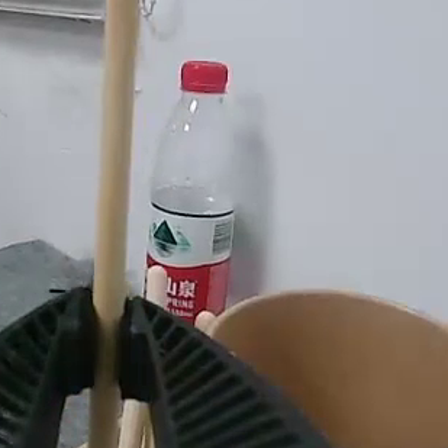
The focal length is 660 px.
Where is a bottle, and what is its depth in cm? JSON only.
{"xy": [190, 238], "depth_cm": 44.4}
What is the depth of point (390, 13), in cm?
39.2
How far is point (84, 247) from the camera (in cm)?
62.8
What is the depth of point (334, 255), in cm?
44.2
